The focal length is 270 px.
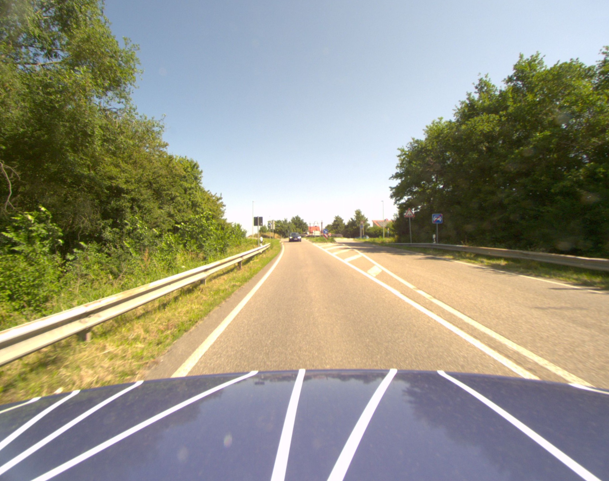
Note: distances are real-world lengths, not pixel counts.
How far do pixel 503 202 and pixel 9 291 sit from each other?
22.2 metres

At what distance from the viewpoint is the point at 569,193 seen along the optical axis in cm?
1242

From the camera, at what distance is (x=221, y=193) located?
2922 centimetres

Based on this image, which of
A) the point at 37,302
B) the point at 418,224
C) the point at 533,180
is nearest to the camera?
the point at 37,302

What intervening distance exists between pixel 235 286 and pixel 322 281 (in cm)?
274

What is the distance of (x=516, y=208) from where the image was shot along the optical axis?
49.3 feet

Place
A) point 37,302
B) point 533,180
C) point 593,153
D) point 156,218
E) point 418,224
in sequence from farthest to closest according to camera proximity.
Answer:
1. point 418,224
2. point 156,218
3. point 533,180
4. point 593,153
5. point 37,302

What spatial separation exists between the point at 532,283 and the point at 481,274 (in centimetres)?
177

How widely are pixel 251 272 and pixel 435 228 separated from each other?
2465 centimetres

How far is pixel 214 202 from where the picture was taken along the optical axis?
27.5 m

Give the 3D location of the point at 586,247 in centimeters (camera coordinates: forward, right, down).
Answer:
(1170, 1205, 31)

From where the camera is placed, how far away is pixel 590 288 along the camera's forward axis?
703 cm

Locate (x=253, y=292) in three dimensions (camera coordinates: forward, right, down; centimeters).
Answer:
(771, -148, 146)

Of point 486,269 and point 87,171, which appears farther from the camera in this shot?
point 87,171

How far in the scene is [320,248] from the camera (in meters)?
23.5

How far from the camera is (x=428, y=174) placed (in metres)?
26.4

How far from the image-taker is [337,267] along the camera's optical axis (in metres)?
12.0

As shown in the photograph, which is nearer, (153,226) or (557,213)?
(557,213)

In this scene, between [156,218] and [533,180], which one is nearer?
[533,180]

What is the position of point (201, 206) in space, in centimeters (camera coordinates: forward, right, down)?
(2241, -864, -283)

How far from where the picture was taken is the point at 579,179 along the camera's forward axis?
38.7ft

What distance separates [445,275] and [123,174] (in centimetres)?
1594

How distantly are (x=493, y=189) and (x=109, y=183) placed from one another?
2157cm
